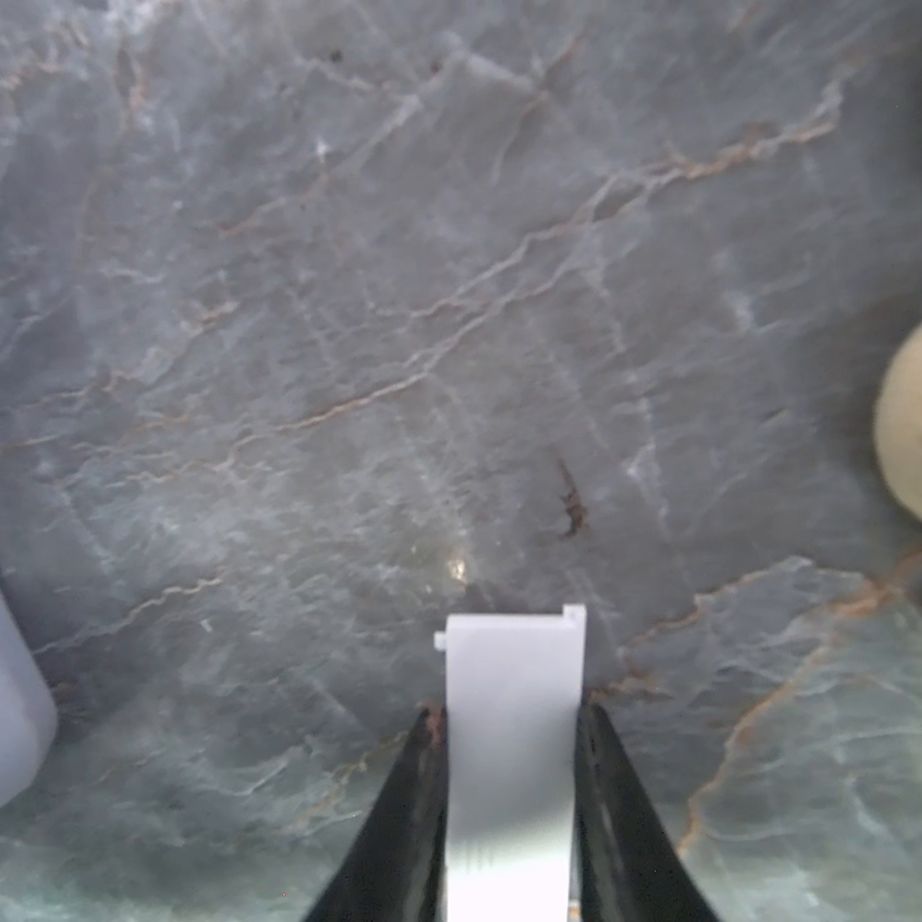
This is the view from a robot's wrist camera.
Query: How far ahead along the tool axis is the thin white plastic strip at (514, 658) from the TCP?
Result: 0.5 centimetres
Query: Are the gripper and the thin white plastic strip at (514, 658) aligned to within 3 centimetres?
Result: Yep
